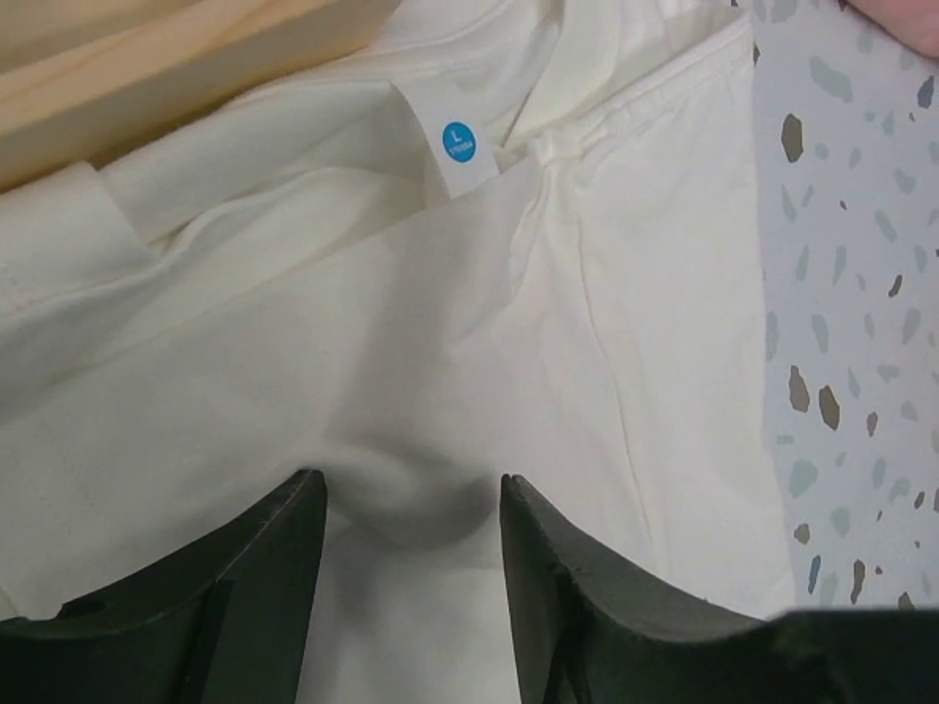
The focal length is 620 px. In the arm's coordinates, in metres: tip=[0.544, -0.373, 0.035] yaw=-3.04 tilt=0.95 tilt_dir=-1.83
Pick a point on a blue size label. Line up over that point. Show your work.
Blue size label: pixel (465, 145)
Going straight down, the gripper lands at: (406, 482)
Gap right in the picture ~ 0.007 m
Gap up in the picture ~ 0.078 m
Picture right, in the arm's axes = (cos(yaw), sin(yaw)) = (cos(-3.04), sin(-3.04)) = (-0.995, -0.101)
Picture up, in the arm's axes = (-sin(yaw), cos(yaw)) = (0.101, -0.995)
Move = gap right * picture right + gap up * picture up = 0.007 * (-0.995, -0.101) + 0.078 * (0.101, -0.995) = (0.001, -0.078) m
Goal = tip + move = (0.544, -0.373) + (0.001, -0.078) = (0.545, -0.451) m
Length of the move = sqrt(0.001**2 + (-0.078)**2) = 0.078 m
Already lined up (within 0.02 m)? 0.078 >= 0.02, so no
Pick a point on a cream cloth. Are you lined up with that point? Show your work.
Cream cloth: pixel (405, 315)
Going straight down, the gripper lands at: (406, 482)
Gap right in the picture ~ -0.001 m
Gap up in the picture ~ 0.040 m
Picture right, in the arm's axes = (cos(yaw), sin(yaw)) = (cos(-3.04), sin(-3.04)) = (-0.995, -0.101)
Picture up, in the arm's axes = (-sin(yaw), cos(yaw)) = (0.101, -0.995)
Move = gap right * picture right + gap up * picture up = -0.001 * (-0.995, -0.101) + 0.040 * (0.101, -0.995) = (0.005, -0.040) m
Goal = tip + move = (0.544, -0.373) + (0.005, -0.040) = (0.549, -0.413) m
Length of the move = sqrt(0.005**2 + (-0.040)**2) = 0.040 m
Lined up (within 0.02 m)? 0.040 >= 0.02, so no
